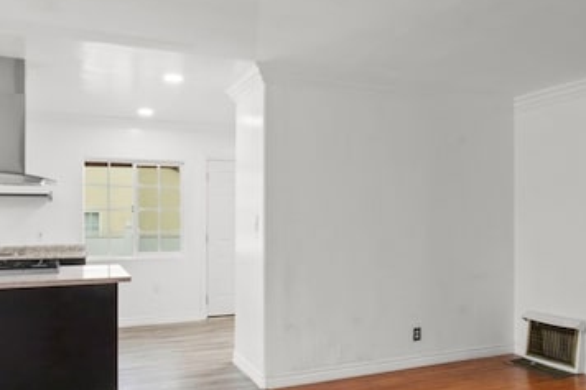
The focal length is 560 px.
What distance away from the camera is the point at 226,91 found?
5376 mm

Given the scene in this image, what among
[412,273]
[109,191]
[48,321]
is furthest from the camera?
[109,191]

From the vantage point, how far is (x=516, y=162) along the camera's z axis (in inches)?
208

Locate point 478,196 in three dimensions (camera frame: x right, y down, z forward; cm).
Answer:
(174, 2, 512)

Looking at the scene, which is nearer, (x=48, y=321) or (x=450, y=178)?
(x=48, y=321)

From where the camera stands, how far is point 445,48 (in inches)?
154

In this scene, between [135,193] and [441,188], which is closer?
[441,188]

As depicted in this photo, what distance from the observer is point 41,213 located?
6763mm

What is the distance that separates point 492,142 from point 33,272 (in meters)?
4.08

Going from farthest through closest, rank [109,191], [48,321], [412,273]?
[109,191]
[412,273]
[48,321]

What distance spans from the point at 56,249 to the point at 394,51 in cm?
471

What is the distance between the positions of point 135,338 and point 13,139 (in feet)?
8.55

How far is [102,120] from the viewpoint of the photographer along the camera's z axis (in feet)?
23.3

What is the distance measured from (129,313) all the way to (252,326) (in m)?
2.99

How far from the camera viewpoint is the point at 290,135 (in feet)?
14.8

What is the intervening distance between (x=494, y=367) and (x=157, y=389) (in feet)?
9.30

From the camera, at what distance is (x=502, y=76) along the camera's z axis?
459cm

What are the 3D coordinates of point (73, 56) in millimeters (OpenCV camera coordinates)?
(-1603, -1003, 4413)

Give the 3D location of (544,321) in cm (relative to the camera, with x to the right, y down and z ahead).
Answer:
(227, 114, 480)

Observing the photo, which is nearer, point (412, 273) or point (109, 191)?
point (412, 273)

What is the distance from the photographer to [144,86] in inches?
212

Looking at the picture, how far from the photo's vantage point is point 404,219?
4.82 m

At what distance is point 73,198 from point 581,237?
5.58m
